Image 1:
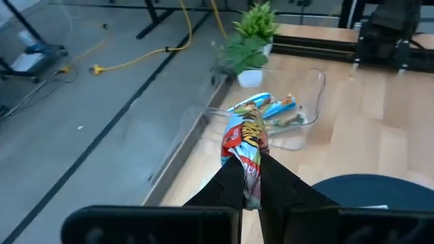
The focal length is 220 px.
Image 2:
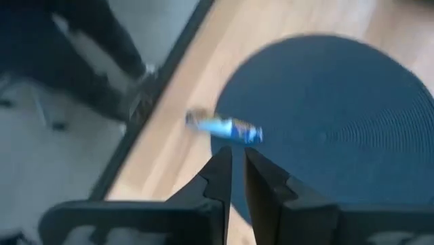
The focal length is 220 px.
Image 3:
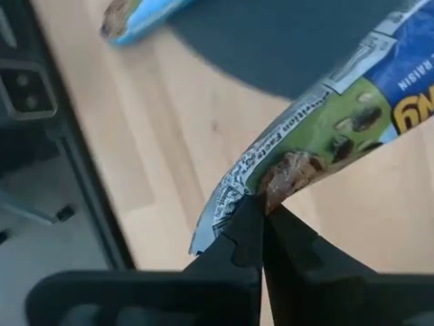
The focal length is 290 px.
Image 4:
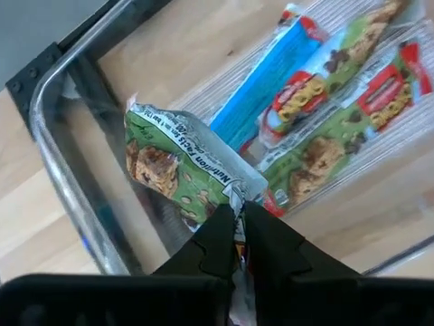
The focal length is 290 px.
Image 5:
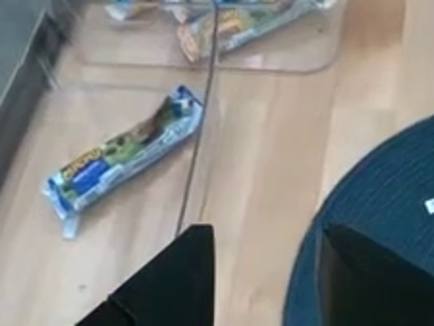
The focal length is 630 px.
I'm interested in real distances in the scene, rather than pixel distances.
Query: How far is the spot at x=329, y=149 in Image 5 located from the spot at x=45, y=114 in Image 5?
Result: 23.4 centimetres.
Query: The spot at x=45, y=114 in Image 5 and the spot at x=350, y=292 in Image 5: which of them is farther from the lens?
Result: The spot at x=45, y=114 in Image 5.
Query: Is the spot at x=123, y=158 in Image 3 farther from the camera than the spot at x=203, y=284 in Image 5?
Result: Yes.
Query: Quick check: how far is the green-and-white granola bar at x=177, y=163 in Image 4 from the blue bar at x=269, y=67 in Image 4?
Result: 11.0 centimetres.
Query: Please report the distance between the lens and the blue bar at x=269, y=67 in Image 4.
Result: 20.0 centimetres.
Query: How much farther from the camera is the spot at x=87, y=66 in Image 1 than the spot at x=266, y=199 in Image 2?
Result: 253.8 centimetres.
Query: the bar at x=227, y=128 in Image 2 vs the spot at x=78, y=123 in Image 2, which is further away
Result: The spot at x=78, y=123 in Image 2.
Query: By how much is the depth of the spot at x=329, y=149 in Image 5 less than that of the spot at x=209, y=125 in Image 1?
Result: 10.3 centimetres.
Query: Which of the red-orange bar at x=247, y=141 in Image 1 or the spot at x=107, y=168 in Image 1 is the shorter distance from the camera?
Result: The red-orange bar at x=247, y=141 in Image 1.
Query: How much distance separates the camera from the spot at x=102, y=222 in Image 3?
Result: 29.0 centimetres.
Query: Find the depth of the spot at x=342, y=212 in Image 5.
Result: 44.3 centimetres.
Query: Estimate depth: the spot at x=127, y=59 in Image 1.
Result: 256.2 centimetres.
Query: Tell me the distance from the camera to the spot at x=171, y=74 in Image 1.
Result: 221.6 centimetres.
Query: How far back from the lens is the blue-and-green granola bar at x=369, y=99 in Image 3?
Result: 8.2 centimetres.
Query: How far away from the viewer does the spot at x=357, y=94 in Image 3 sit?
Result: 8.4 centimetres.
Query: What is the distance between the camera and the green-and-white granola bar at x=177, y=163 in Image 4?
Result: 12.8 centimetres.
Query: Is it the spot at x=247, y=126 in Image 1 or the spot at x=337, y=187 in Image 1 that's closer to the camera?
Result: The spot at x=247, y=126 in Image 1.
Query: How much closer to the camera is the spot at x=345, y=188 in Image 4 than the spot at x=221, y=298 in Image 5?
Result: 20.6 centimetres.
